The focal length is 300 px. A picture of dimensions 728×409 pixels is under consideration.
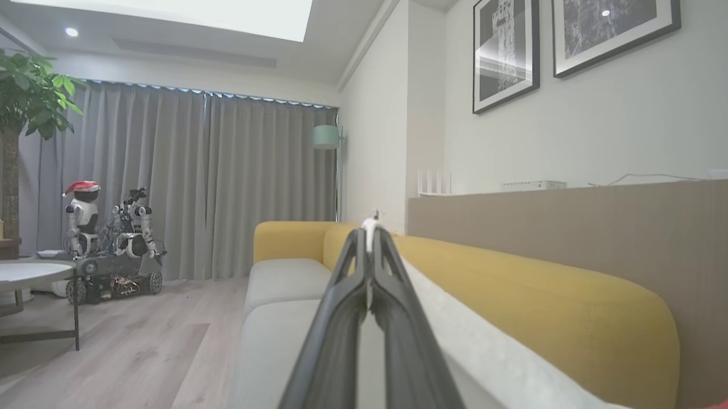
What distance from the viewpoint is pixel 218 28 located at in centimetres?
267.0

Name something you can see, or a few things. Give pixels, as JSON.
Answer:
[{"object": "garment", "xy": [463, 339]}]

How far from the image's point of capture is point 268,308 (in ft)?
4.386

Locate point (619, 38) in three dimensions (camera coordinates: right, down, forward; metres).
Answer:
(0.848, -0.552, 0.952)

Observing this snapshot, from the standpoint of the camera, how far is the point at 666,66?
85.2 centimetres

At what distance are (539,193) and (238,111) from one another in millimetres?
3355

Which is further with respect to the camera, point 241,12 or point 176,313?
point 241,12

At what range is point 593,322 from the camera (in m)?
0.522

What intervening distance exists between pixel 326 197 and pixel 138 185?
6.573 ft

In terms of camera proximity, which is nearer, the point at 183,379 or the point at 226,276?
the point at 183,379

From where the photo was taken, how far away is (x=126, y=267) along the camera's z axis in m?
2.582

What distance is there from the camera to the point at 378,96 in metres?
2.422

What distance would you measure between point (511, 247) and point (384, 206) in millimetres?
1222

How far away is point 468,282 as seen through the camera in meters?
0.826

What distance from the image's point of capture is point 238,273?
336.9 centimetres

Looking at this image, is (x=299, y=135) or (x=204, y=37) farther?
(x=299, y=135)

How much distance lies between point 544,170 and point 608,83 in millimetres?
381

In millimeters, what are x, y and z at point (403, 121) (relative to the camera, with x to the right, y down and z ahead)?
(258, -545, 1969)
